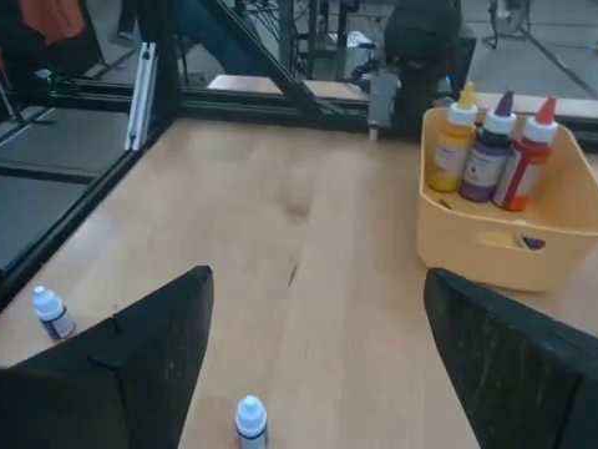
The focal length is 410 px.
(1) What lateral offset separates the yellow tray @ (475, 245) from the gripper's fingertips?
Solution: 13.5 cm to the right.
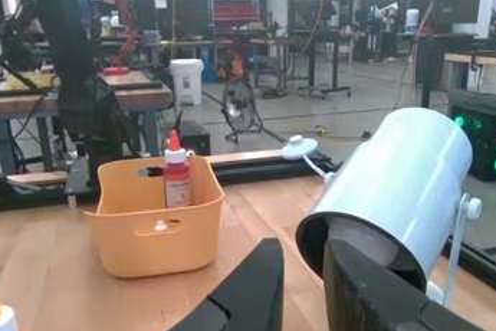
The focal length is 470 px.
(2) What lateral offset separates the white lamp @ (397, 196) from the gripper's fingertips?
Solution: 8.8 cm to the right.
